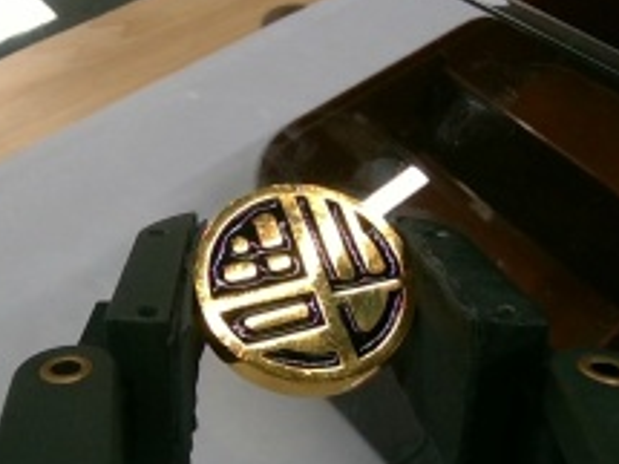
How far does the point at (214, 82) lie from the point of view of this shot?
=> Around 341 mm.
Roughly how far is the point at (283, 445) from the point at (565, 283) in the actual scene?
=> I'd say 144 mm.
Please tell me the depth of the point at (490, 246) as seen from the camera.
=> About 292 mm.
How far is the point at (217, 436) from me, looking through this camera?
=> 229 mm, roughly.
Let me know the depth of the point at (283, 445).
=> That's 231 mm.
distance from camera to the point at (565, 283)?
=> The point at (565, 283) sits about 286 mm away.
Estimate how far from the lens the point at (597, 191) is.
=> Around 262 mm.
